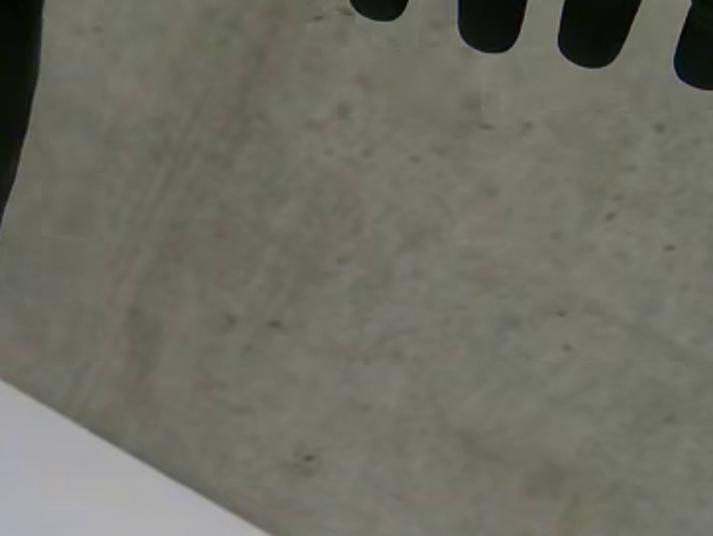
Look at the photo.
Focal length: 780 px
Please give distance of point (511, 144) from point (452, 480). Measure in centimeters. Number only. 27.9
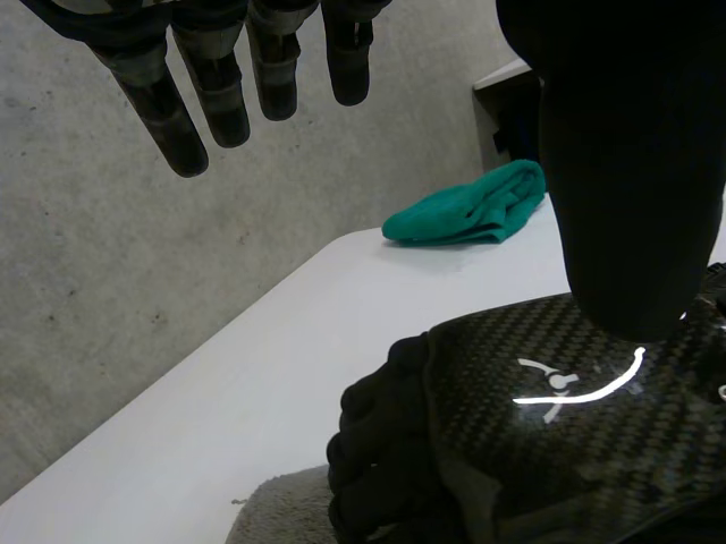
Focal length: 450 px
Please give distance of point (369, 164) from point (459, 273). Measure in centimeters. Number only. 61.6
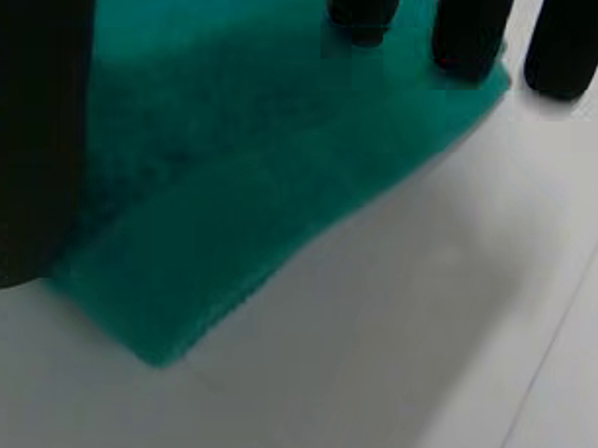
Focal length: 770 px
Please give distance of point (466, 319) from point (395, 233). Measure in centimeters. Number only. 2.7
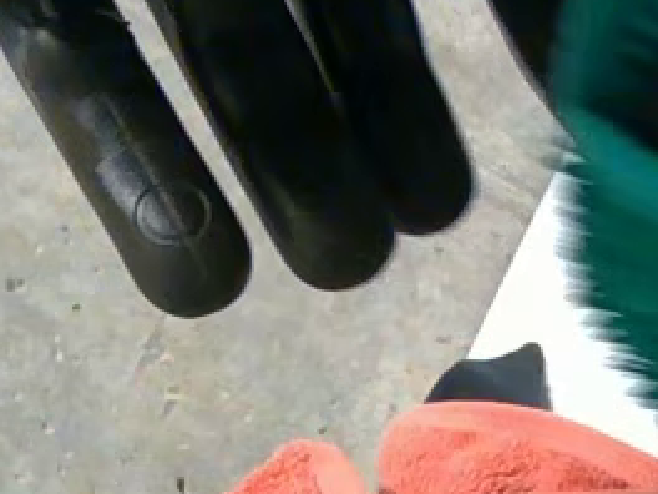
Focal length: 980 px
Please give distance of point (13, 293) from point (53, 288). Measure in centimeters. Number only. 1.8
